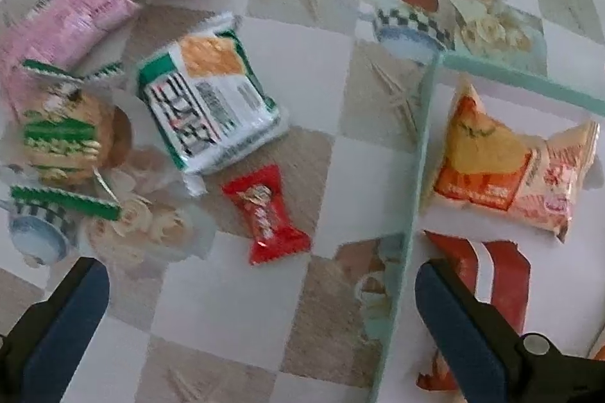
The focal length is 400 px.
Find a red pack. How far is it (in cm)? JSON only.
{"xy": [255, 194], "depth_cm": 18.1}
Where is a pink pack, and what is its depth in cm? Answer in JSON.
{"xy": [77, 14], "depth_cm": 19.2}
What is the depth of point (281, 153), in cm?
19.9
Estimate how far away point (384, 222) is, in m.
0.186
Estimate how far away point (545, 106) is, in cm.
18.6
